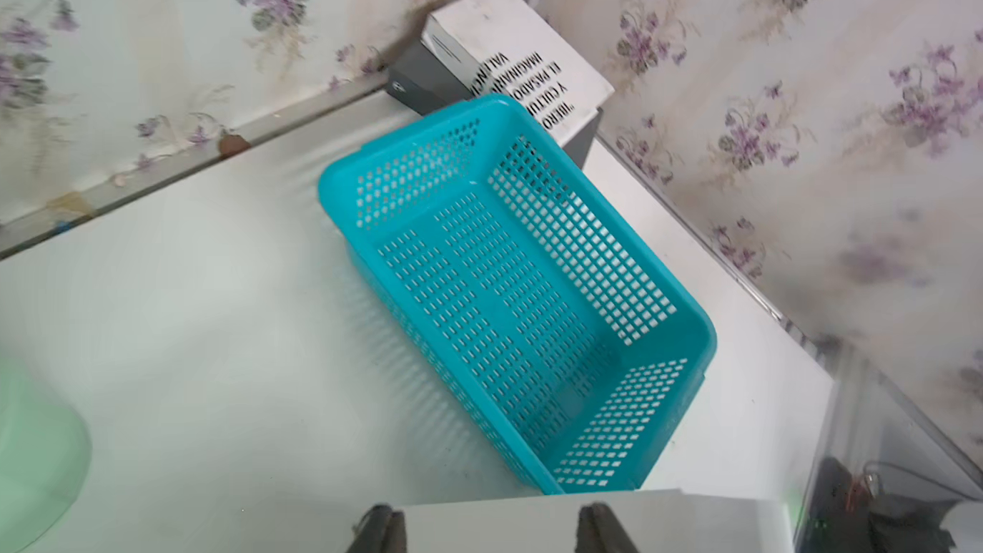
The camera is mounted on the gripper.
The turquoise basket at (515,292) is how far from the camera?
Roughly 550 mm.

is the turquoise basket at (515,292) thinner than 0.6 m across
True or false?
True.

